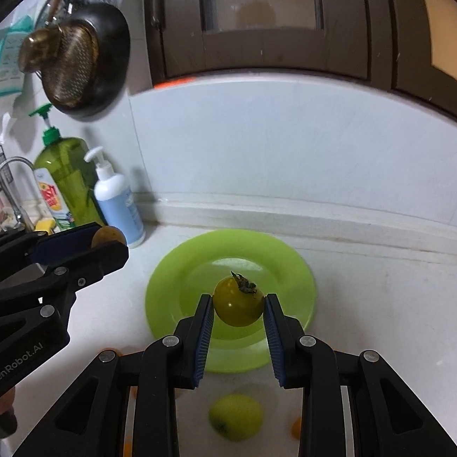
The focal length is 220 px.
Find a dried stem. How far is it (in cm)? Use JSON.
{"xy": [245, 285], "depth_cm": 11.4}
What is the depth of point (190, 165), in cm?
32.8
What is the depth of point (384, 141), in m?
0.23
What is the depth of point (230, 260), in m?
0.32
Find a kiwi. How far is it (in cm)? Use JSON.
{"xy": [109, 237], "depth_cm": 12.3}
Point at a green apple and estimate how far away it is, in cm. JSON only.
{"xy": [235, 417], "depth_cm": 13.8}
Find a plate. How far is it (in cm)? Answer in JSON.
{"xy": [182, 278], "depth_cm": 29.9}
